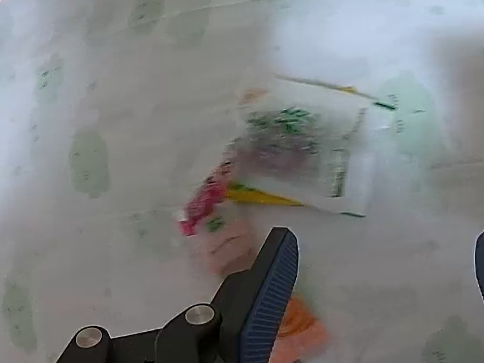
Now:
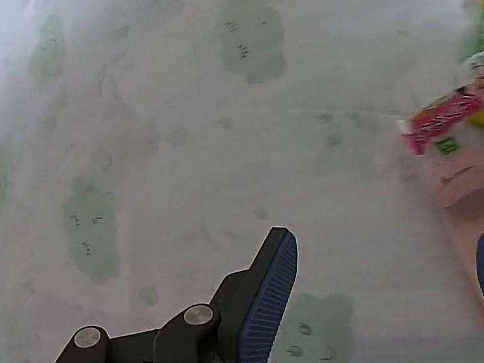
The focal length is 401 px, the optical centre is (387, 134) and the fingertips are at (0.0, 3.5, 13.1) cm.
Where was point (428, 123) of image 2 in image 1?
[193, 210]
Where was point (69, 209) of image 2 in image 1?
[4, 304]
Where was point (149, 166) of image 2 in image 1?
[42, 266]
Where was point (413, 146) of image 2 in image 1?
[186, 229]
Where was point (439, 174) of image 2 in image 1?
[208, 248]
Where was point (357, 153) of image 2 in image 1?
[158, 239]
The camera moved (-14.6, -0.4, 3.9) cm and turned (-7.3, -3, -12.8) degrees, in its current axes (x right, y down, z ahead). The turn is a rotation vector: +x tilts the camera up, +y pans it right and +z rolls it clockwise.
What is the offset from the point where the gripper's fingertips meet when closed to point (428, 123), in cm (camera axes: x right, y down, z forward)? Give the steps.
Match in image 1: (193, 210)
Lens distortion: too large to triangulate
Depth ≈ 21.8 cm
Right of the camera = (x − centre x) × depth / focal length = (428 − 387) × 21.8 / 401 = 2.2 cm
Down from the camera = (y − centre y) × depth / focal length = (123 − 134) × 21.8 / 401 = -0.6 cm
From the fingertips = (right, down, depth) − fingertips = (2.2, -0.6, 21.8) − (0.0, 3.5, 13.1) = (2.2, -4.1, 8.7) cm
Between the fingers? no
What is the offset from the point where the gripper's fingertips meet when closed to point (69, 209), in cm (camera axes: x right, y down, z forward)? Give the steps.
Match in image 1: (4, 304)
Lens distortion: too large to triangulate
Depth ≈ 19.9 cm
Right of the camera ≈ -21.0 cm
Down from the camera ≈ 4.9 cm
From the fingertips = (right, down, depth) − fingertips = (-21.0, 4.9, 19.9) − (0.0, 3.5, 13.1) = (-21.0, 1.4, 6.8) cm
Between the fingers? no
